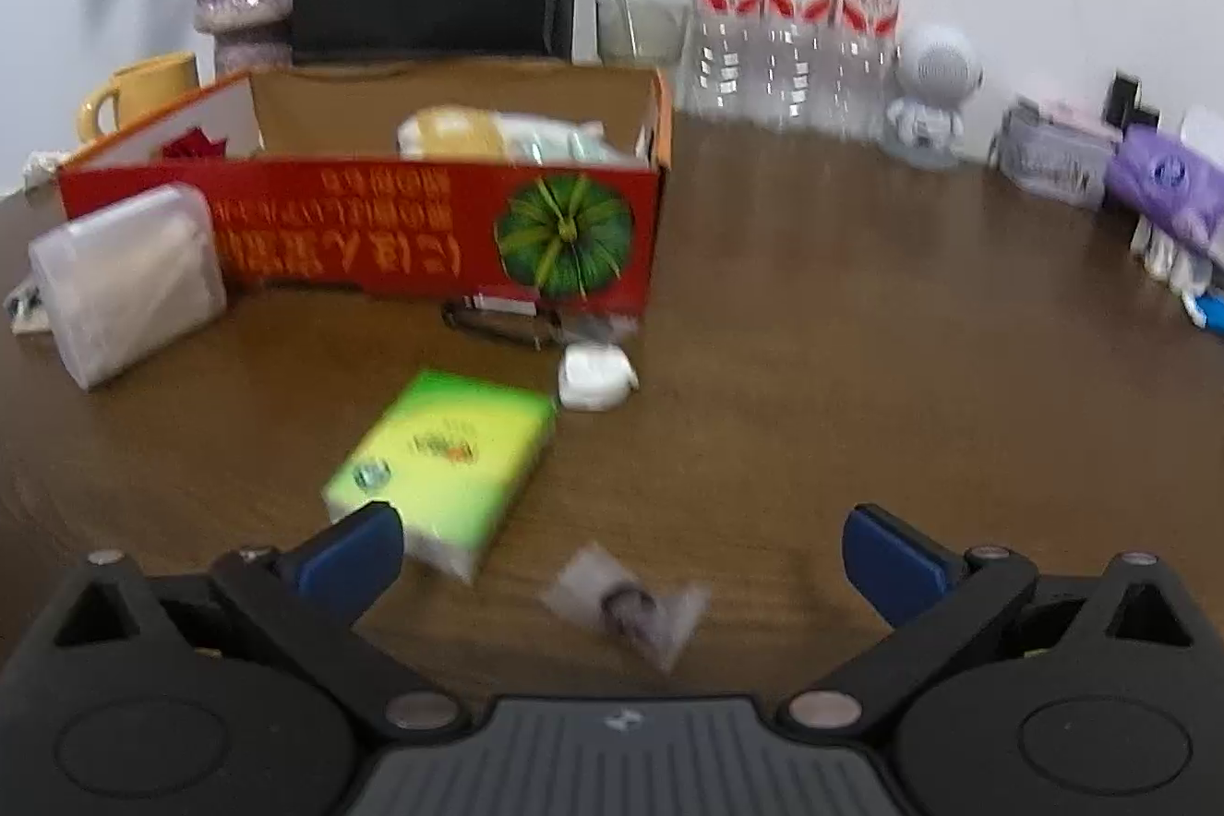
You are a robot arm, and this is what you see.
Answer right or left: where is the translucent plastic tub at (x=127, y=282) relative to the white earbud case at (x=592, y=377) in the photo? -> left
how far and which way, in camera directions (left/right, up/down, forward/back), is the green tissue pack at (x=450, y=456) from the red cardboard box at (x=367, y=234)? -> 62mm right, 82mm down, 90mm back
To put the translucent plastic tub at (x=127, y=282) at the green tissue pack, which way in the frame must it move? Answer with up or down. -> down
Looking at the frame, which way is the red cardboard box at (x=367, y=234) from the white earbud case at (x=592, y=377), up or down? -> up
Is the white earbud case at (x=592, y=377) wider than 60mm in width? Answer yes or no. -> no
